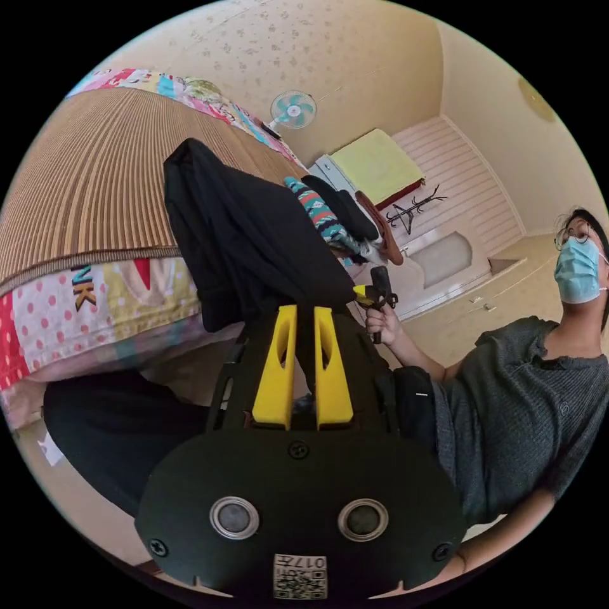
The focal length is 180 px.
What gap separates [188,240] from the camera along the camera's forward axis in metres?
0.218

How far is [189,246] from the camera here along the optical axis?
0.721ft

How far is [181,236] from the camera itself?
0.695 feet

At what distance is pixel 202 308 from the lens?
0.254m

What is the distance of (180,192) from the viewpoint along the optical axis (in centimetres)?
20.0

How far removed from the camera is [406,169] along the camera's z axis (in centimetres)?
176.4

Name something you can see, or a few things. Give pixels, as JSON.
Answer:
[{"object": "striped mat", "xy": [95, 184]}]

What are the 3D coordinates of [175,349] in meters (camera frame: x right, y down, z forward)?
(-0.245, 0.071, 0.273)

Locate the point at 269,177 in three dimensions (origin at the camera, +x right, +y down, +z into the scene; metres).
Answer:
(-0.166, -0.581, 0.634)

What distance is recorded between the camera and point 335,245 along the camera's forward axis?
0.846 m

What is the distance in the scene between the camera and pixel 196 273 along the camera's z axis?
0.753 ft
